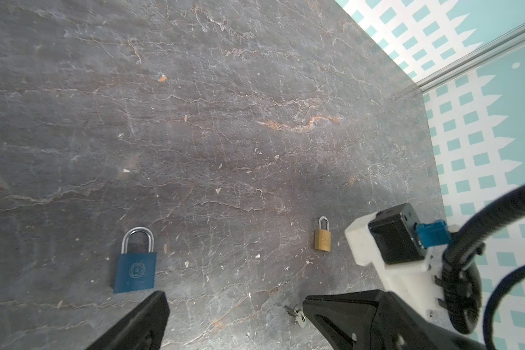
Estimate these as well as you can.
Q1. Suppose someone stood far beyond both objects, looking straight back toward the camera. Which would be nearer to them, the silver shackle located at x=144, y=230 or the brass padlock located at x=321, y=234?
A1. The brass padlock.

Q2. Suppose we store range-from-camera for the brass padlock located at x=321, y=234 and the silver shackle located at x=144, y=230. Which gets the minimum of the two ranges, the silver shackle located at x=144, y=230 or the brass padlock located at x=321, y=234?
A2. The silver shackle.

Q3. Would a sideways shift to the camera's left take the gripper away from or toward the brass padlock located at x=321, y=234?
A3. Away from.

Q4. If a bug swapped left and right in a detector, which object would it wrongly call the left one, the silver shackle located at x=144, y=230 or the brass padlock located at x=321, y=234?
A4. The brass padlock.

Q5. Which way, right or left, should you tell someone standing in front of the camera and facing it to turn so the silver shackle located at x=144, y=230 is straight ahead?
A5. Right.

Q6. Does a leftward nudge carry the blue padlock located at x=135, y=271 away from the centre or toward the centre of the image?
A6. Away from the centre.

